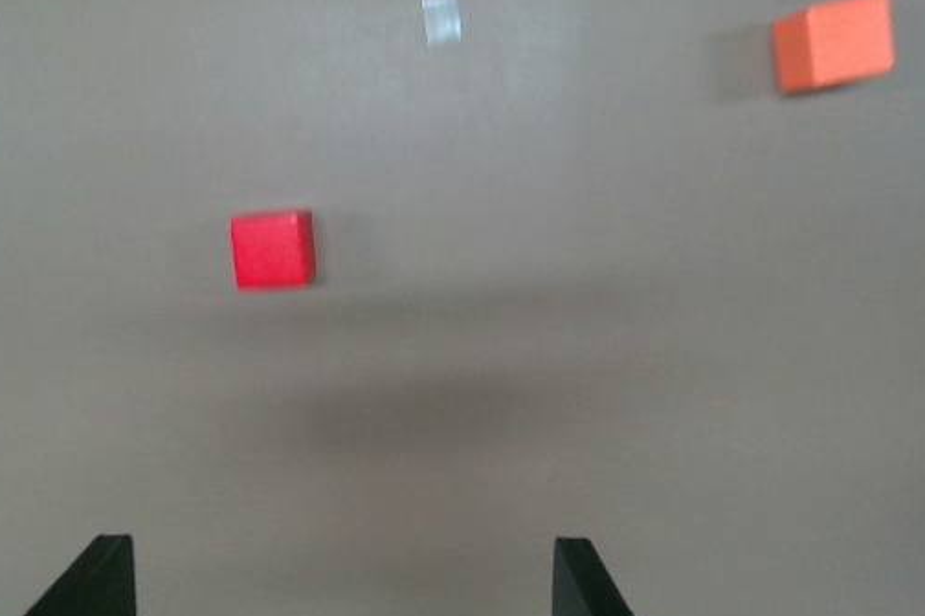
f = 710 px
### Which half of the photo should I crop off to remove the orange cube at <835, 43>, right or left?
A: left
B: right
B

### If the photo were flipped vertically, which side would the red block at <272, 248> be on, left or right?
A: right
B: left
B

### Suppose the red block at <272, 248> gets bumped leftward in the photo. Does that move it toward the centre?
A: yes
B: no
B

